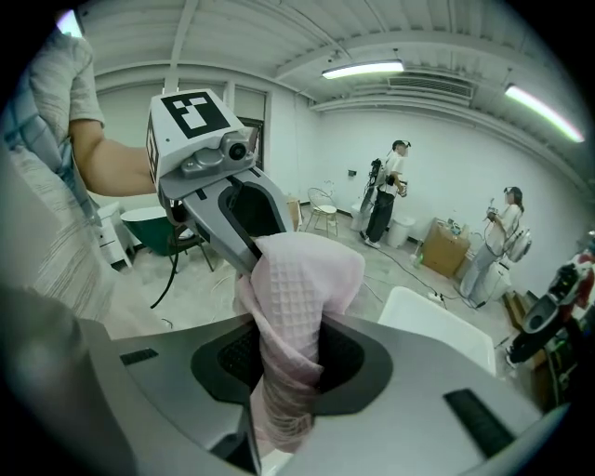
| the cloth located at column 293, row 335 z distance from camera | 0.2 ft. |
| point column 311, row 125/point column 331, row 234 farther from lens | Point column 311, row 125. |
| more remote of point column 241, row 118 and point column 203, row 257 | Point column 241, row 118. |
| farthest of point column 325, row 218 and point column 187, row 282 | Point column 325, row 218. |
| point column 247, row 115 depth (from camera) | 6.9 ft. |
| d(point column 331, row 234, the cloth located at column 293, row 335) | 8.1 ft. |
